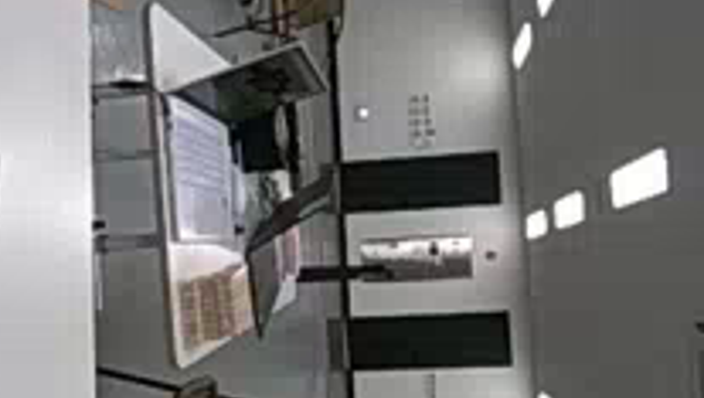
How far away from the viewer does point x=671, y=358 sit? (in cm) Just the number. 475.0
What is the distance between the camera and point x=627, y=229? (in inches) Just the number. 219.5
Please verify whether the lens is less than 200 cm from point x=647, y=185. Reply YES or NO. NO
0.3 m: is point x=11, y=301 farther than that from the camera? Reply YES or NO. YES
